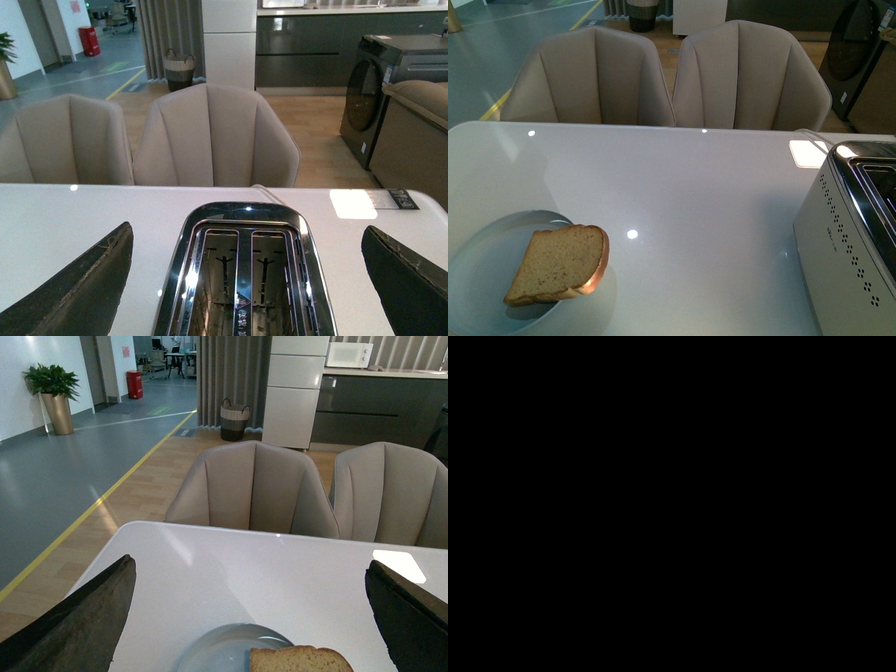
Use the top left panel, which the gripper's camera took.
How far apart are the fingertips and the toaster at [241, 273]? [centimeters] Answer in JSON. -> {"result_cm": 18.5}
